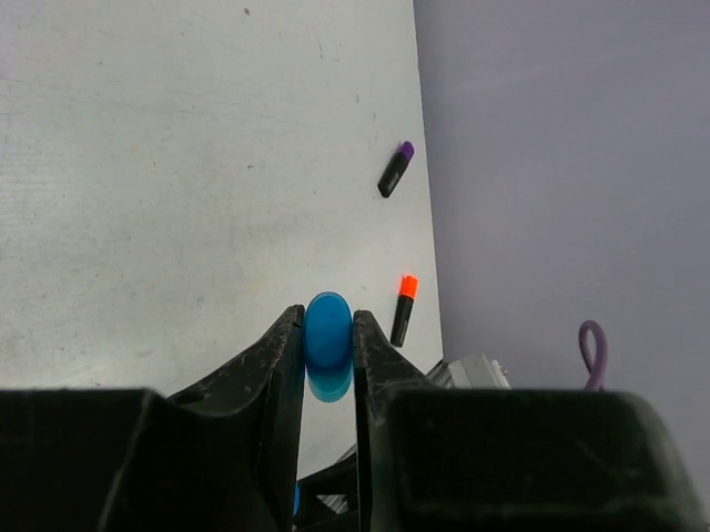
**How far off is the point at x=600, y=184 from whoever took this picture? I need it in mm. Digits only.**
643

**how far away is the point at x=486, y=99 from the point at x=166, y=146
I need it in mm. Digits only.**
549

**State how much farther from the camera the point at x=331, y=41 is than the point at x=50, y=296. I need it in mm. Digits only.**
244

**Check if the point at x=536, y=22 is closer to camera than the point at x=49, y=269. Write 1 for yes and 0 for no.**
0

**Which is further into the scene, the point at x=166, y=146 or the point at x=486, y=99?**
point at x=486, y=99

